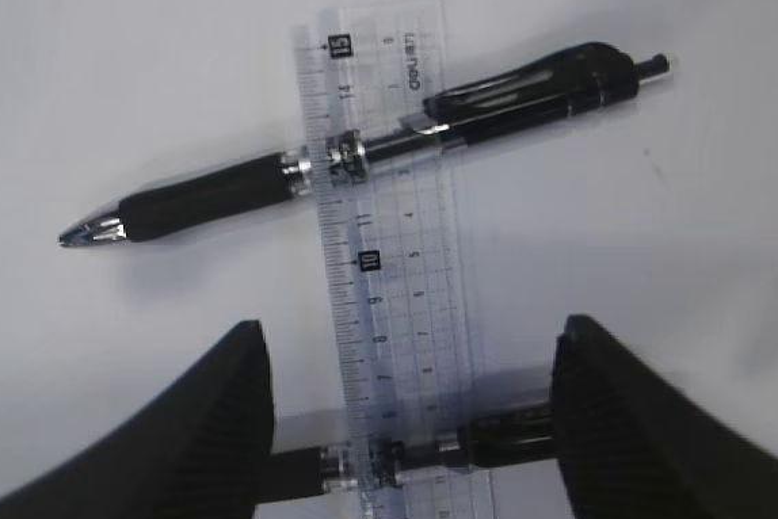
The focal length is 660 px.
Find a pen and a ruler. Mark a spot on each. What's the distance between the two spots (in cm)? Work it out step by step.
Pen: at (586, 77), depth ≈ 15.5 cm
Ruler: at (369, 61), depth ≈ 15.8 cm
Difference across the image ≈ 5.1 cm
Depth difference = 15.8 - 15.5 = 0.3 cm
Straight-line distance = sqrt(difference across the image^2 + depth difference^2) = sqrt(5.1^2 + 0.3^2) = 5.1 cm
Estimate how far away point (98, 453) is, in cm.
7.7
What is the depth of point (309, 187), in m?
0.16
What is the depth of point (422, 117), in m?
0.16
